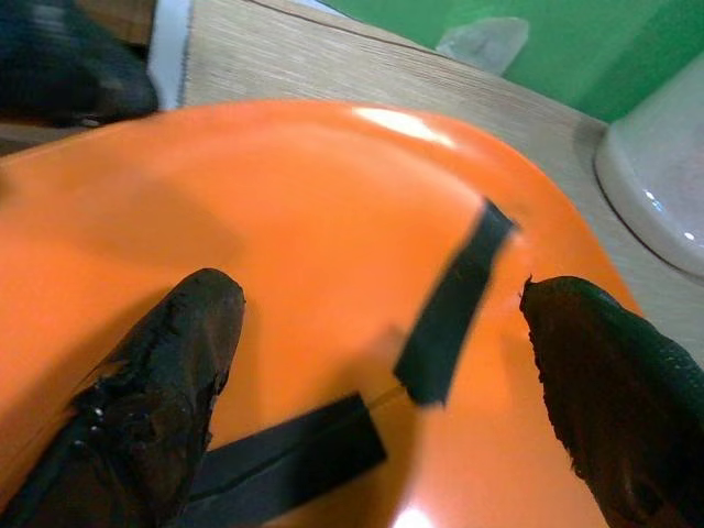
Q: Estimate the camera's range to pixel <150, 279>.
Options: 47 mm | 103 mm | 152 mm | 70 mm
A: 103 mm
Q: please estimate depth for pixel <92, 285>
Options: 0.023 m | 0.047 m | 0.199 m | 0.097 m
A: 0.097 m
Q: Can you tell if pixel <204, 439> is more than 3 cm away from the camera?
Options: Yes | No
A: Yes
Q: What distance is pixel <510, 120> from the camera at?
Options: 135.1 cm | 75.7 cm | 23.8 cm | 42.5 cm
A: 23.8 cm
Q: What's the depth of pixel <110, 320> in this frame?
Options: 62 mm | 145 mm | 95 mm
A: 95 mm
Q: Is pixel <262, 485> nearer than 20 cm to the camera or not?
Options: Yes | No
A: Yes
